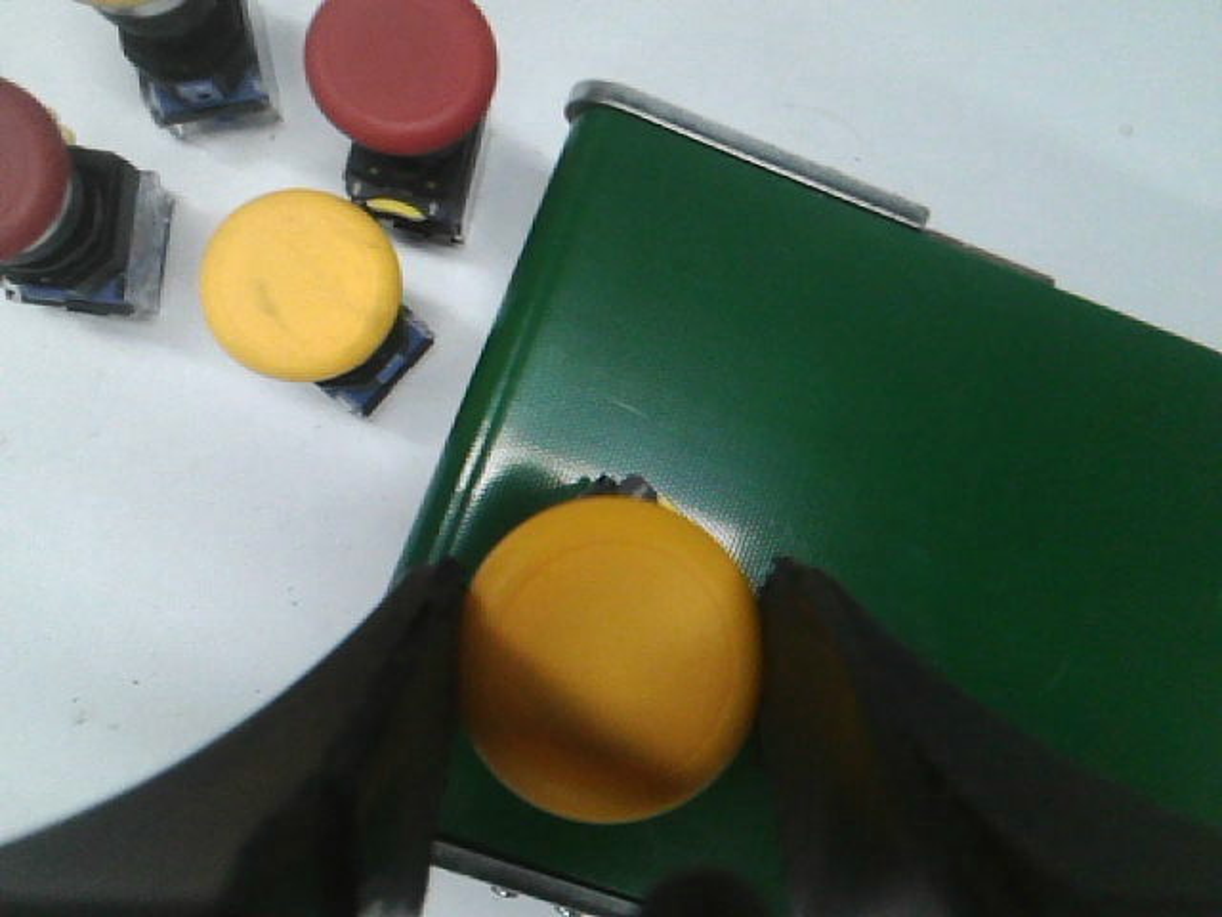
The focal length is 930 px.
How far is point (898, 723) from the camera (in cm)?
8.3
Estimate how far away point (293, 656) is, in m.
0.247
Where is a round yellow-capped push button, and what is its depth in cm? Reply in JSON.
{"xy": [298, 277], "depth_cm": 18.3}
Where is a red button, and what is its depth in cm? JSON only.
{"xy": [401, 71], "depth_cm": 18.8}
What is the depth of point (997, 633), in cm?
19.9
